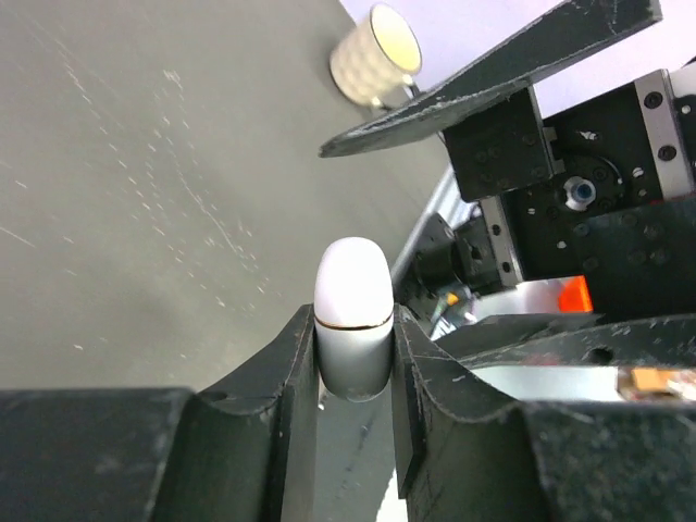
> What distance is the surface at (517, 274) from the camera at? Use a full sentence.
The depth at the surface at (517, 274) is 8.3 inches.
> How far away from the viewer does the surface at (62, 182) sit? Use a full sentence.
From the look of it, the surface at (62, 182) is 12.4 inches from the camera.
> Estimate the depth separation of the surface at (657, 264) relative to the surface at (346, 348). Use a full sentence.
The depth offset of the surface at (657, 264) relative to the surface at (346, 348) is 1.7 inches.
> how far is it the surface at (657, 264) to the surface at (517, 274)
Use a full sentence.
A straight line from the surface at (657, 264) to the surface at (517, 274) would be 2.5 inches long.
